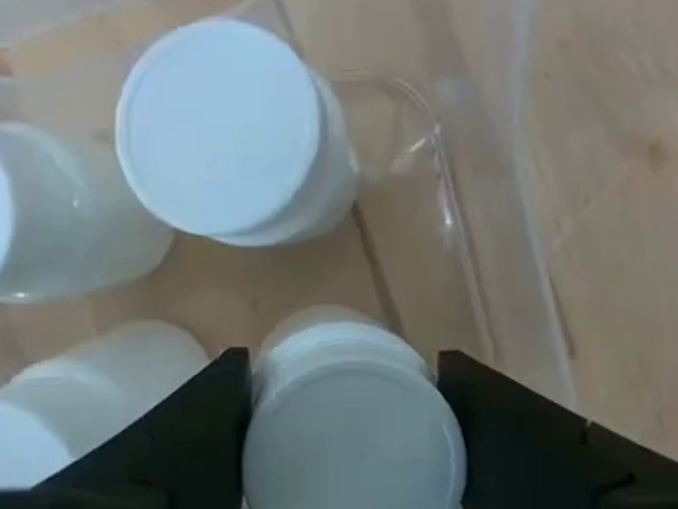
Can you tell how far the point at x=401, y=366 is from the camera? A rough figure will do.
4 inches
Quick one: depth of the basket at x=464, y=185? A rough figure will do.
6 inches
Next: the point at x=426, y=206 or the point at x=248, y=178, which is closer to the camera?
the point at x=248, y=178
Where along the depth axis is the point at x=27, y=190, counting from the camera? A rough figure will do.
4 inches
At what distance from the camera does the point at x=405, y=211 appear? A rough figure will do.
6 inches
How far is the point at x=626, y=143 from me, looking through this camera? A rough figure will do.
6 inches
